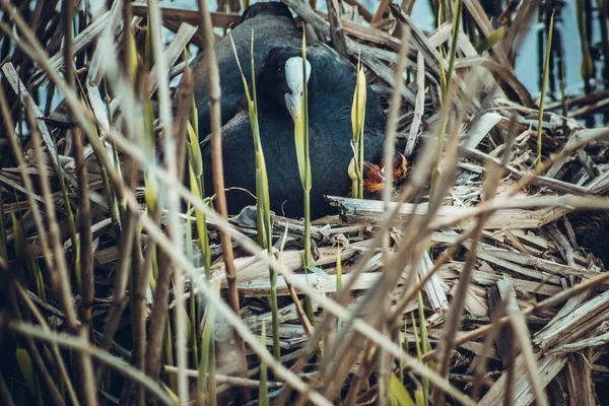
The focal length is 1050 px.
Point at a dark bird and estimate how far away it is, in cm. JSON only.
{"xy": [281, 132], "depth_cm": 112.7}
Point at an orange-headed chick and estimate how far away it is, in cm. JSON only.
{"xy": [373, 181], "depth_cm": 108.2}
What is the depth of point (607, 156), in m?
1.12
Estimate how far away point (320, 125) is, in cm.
114.7
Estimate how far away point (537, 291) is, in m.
0.94
